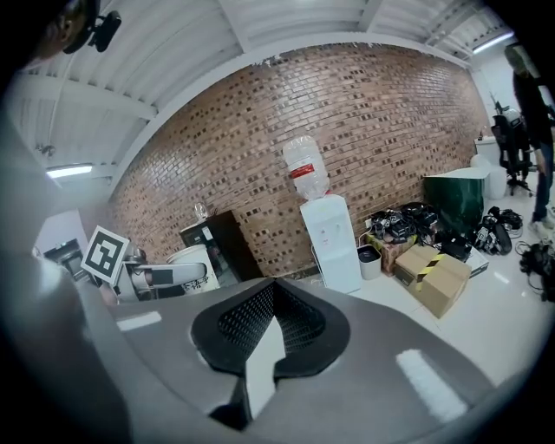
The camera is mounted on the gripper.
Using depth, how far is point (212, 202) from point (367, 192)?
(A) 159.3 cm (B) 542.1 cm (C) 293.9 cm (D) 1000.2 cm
A
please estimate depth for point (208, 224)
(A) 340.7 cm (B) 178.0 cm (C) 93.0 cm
C
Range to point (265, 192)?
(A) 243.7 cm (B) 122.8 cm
B
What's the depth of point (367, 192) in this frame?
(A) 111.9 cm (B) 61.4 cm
A
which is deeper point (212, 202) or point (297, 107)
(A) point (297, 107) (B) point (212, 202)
B
